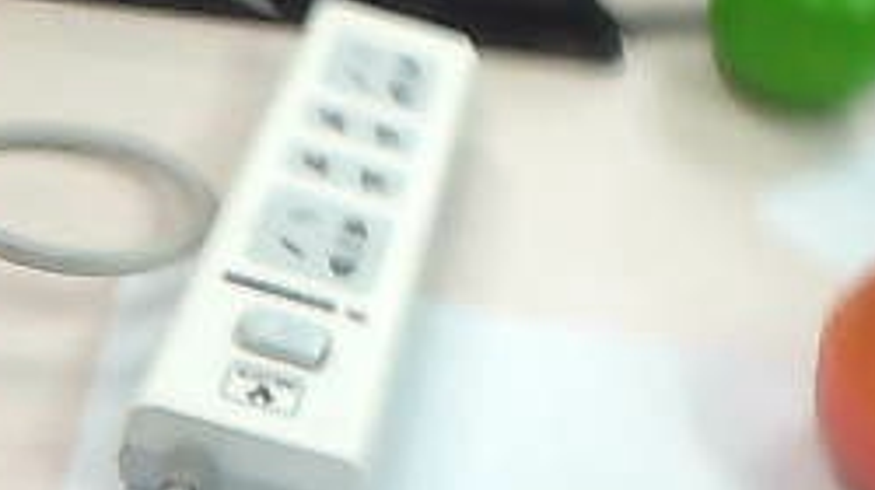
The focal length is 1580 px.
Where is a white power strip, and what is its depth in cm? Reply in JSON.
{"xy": [257, 404], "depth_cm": 36.5}
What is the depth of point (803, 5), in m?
0.578
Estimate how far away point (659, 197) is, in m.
0.545
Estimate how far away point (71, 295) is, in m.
0.426
